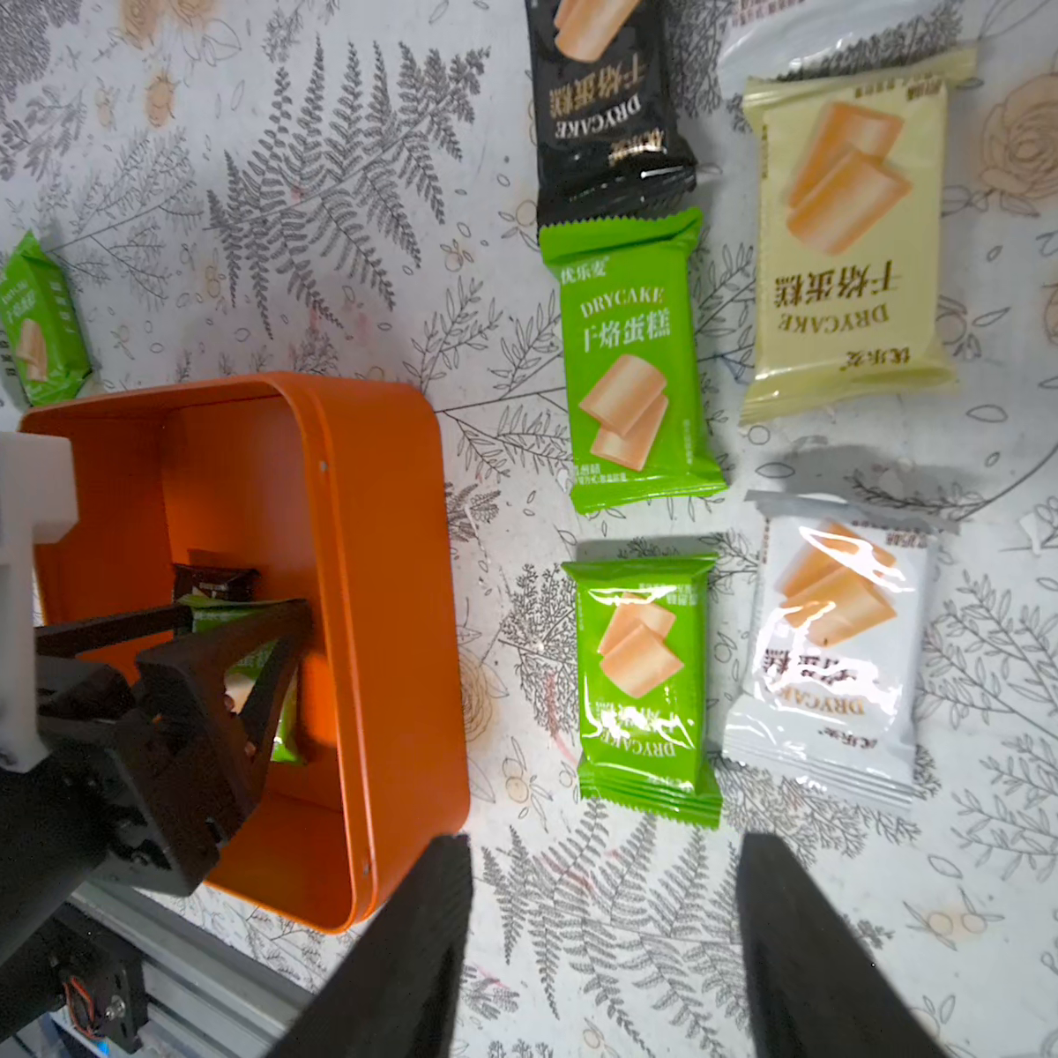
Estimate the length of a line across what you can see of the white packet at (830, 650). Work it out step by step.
Actual span: about 8.1 cm
Edge pixels: (817, 787), (846, 503)
Span in the image = sqrt((846 - 817)^2 + (787 - 503)^2) = 285 px
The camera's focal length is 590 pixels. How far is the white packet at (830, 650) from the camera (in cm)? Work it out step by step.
Distance = focal length * actual span / span in the image = 590 * 8.1 / 285 = 16.8 cm
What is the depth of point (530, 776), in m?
0.235
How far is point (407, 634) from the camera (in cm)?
21.6
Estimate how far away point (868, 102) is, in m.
0.143
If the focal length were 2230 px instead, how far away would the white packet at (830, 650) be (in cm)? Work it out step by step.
Distance = focal length * actual span / span in the image = 2230 * 8.1 / 285 = 63.4 cm
